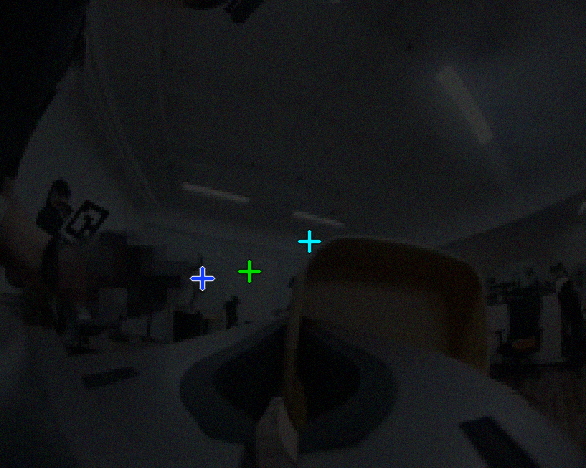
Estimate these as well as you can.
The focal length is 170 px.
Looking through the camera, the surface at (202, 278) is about 8.1 ft away.
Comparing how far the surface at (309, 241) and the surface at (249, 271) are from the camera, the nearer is the surface at (249, 271).
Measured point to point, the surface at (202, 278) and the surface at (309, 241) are 10.3 ft apart.
